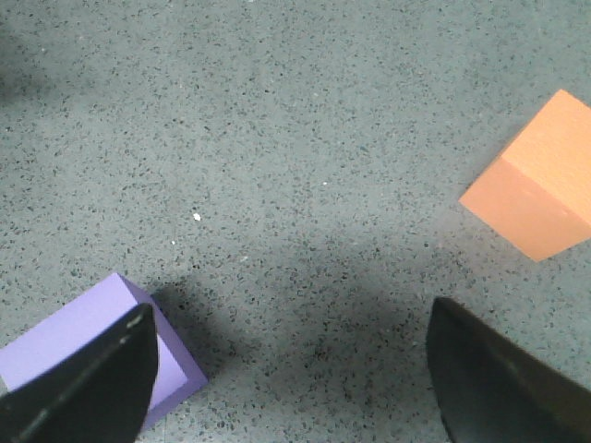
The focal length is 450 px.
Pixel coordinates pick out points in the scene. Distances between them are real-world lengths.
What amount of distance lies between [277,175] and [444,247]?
0.114m

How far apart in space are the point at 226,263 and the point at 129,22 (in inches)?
7.64

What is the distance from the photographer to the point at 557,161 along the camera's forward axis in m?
0.235

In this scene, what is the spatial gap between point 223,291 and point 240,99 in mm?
132

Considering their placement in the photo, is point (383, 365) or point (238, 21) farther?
point (238, 21)

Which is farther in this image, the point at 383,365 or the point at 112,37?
the point at 112,37

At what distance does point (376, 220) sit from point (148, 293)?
0.143 m

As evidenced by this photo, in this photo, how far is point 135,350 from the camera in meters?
0.098

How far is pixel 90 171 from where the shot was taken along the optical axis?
28.9cm

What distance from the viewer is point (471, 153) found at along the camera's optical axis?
30.5 centimetres

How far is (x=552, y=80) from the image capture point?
1.081 ft

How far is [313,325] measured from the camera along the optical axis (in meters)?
0.262

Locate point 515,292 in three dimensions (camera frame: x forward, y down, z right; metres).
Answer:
(0.274, 0.049, 0.133)

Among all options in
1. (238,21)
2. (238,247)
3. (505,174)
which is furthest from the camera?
(238,21)

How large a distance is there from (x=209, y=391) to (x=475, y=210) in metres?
0.192

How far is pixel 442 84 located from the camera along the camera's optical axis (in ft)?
1.065

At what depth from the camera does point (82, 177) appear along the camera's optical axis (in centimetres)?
28.7

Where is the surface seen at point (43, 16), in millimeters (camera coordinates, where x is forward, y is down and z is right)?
(330, -140, -179)

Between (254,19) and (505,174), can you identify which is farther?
(254,19)

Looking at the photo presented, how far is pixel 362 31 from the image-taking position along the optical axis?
0.338 metres

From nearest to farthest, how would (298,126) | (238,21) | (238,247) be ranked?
1. (238,247)
2. (298,126)
3. (238,21)

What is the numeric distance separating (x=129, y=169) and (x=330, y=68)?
154 millimetres

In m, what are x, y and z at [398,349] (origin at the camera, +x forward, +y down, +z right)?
(0.259, 0.079, 0.060)
